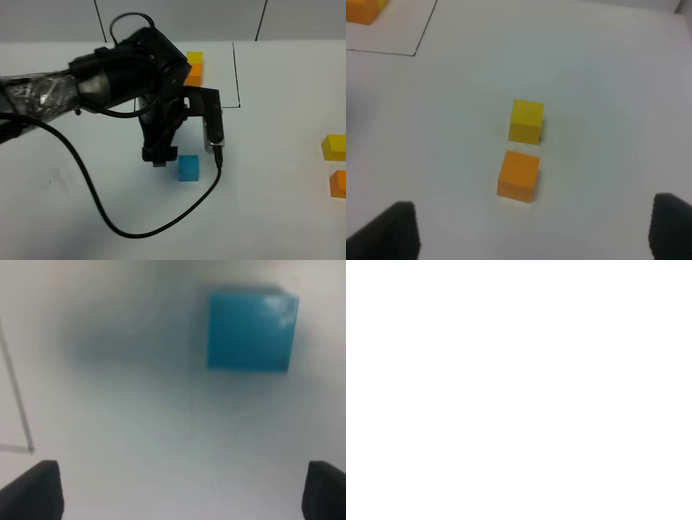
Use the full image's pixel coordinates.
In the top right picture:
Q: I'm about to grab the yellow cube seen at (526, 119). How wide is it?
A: 1.6 in
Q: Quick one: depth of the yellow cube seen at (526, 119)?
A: 16.2 in
